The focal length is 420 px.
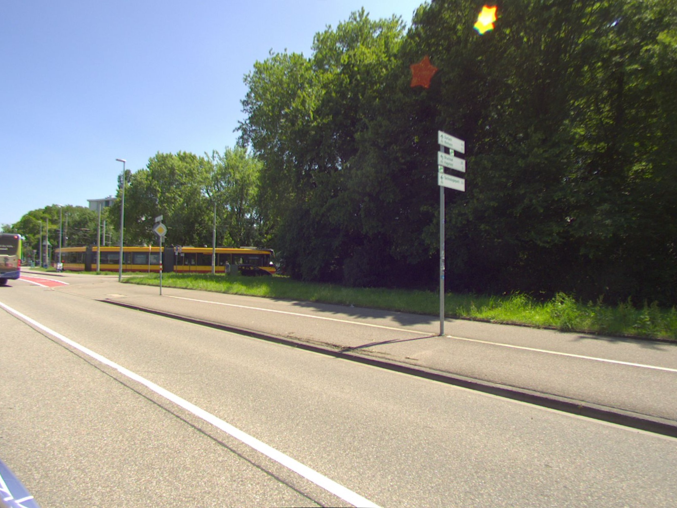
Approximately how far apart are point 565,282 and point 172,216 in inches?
2315

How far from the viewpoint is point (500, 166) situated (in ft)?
49.8

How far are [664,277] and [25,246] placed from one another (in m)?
31.2

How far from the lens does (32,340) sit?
7790 millimetres

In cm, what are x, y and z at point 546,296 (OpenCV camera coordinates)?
(907, 180, 1878)

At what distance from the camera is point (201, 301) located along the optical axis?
1600 centimetres

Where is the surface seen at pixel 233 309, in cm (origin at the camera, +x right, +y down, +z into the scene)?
(-332, 170, 1326)

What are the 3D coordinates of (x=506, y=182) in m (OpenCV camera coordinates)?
(5.54, -2.29, 14.12)

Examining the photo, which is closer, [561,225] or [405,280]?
[561,225]

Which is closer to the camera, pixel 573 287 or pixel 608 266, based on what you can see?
pixel 608 266

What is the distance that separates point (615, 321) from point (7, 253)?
95.4 ft

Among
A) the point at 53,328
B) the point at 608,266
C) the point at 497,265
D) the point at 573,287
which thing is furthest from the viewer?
the point at 497,265

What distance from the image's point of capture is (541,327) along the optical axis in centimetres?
914

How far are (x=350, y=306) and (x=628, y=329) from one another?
706 centimetres

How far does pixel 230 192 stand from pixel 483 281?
48.3 meters

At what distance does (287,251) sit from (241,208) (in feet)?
132

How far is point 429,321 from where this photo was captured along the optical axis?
10.2m

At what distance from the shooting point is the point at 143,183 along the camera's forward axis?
6629cm

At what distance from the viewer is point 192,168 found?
6695 centimetres

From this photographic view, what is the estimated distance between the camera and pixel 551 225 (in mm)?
13129

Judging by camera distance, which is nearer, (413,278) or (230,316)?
(230,316)

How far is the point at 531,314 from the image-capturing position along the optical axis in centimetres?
967

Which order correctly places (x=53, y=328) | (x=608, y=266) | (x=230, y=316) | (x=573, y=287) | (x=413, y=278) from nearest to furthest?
(x=53, y=328), (x=230, y=316), (x=608, y=266), (x=573, y=287), (x=413, y=278)
